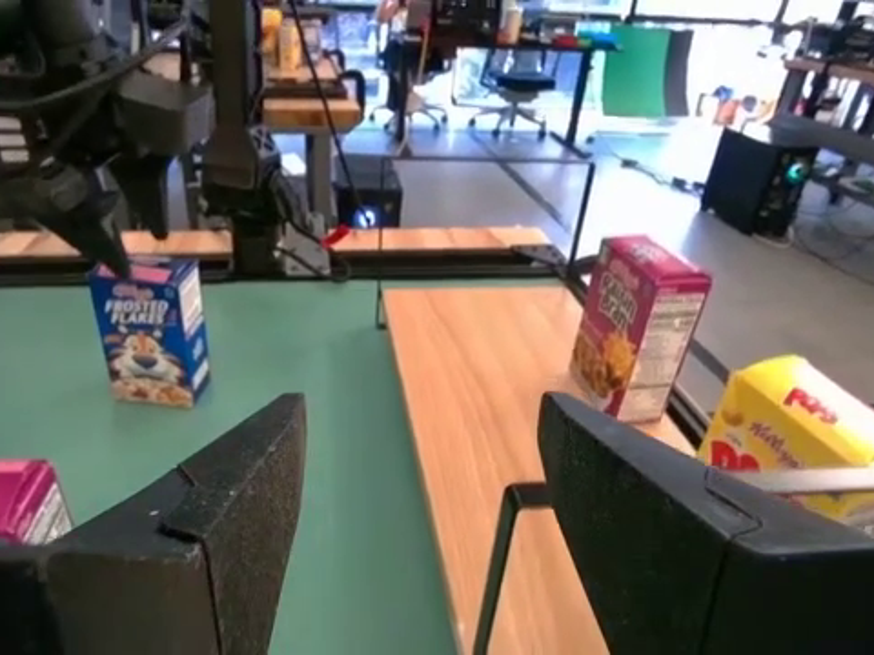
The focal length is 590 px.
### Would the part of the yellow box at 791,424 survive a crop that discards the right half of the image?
no

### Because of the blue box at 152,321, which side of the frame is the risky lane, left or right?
left

